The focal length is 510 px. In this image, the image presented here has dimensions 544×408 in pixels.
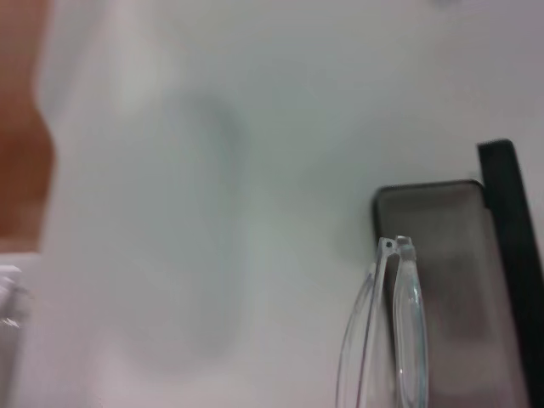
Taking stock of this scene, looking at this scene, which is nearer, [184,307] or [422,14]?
[184,307]

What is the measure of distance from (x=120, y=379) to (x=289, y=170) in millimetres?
155

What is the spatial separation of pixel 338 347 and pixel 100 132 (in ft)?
0.64

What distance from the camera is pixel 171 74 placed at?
33.8 cm

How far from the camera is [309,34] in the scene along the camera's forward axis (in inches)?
13.84

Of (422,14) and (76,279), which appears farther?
(422,14)

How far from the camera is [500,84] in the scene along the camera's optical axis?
0.34 m

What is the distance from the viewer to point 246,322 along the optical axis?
295mm

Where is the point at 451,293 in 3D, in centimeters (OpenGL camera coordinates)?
(9.8, -5.0, -29.2)

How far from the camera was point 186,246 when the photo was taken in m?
0.31

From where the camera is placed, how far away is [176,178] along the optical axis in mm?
317

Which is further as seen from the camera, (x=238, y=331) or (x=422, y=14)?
(x=422, y=14)

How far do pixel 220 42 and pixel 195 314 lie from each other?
179 mm

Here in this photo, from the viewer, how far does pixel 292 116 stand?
33.3cm

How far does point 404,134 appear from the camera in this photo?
333mm

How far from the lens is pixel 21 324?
287 mm

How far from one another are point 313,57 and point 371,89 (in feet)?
0.15

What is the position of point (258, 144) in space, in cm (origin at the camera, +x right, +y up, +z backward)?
(-1.2, 3.8, -32.6)

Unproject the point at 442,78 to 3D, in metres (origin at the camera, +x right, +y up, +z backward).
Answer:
(0.110, 0.085, -0.345)

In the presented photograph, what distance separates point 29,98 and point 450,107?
269 millimetres

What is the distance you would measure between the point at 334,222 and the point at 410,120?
86mm
